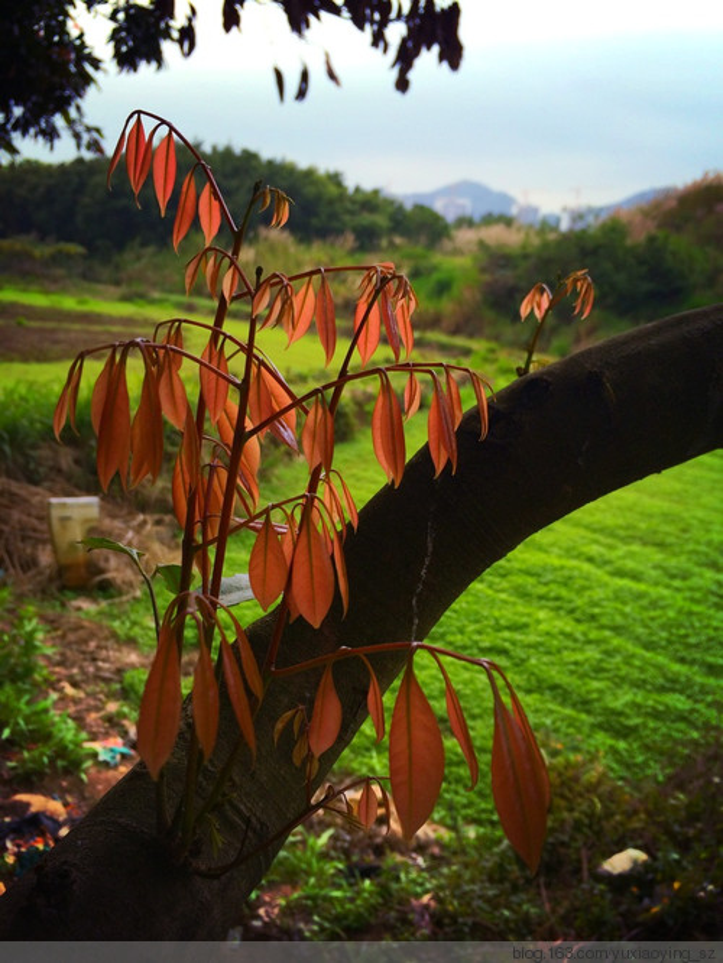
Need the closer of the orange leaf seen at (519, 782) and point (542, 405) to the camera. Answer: The orange leaf seen at (519, 782), it seems.
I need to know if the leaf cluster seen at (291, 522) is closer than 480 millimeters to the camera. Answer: No
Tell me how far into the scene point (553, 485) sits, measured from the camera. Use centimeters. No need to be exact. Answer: Looks like 92 centimeters.
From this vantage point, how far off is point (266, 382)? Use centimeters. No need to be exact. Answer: Estimated at 86 centimeters.
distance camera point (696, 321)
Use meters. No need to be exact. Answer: It's about 0.94 meters away.
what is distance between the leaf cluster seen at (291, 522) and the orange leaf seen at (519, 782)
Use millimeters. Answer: Around 225 millimeters.
